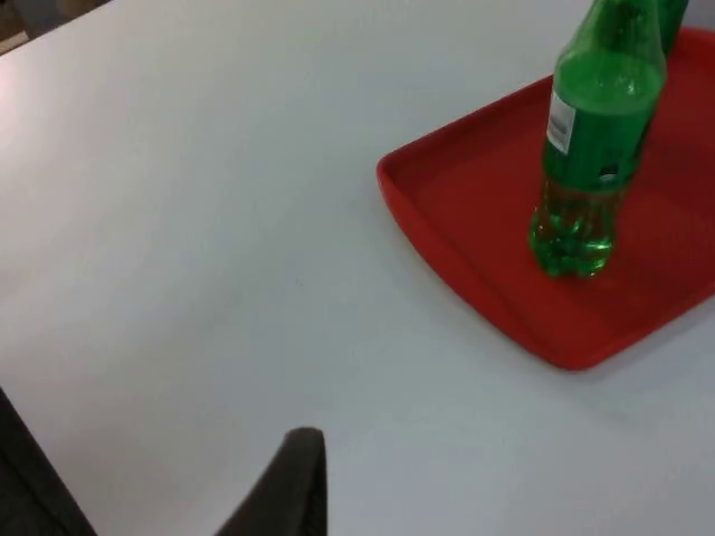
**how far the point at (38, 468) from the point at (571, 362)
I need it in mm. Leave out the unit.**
366

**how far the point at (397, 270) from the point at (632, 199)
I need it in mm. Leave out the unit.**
203

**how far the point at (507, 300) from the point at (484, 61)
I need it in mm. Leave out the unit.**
309

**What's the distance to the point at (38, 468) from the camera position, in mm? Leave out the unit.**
462

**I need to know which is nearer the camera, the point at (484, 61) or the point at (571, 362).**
point at (571, 362)

